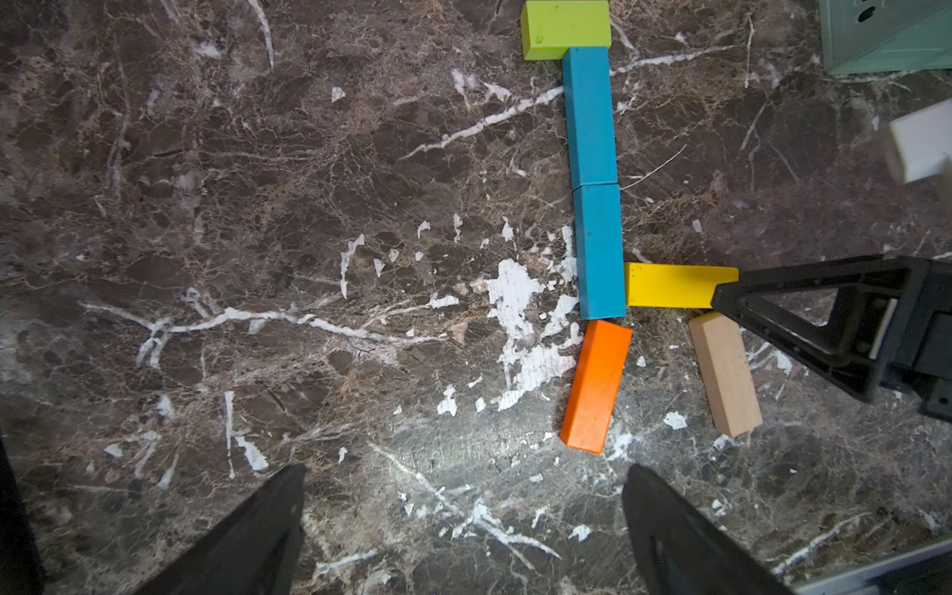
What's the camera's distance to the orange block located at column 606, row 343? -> 24.5cm
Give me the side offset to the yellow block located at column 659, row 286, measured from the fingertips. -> right by 14.4cm
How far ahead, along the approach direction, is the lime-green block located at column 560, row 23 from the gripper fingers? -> 22.4cm
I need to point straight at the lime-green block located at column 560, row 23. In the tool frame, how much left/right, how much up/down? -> right by 6.6cm / up by 14.3cm
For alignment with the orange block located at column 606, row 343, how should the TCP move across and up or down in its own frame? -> right by 10.4cm / down by 5.1cm
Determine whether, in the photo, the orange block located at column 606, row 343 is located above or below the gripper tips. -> above
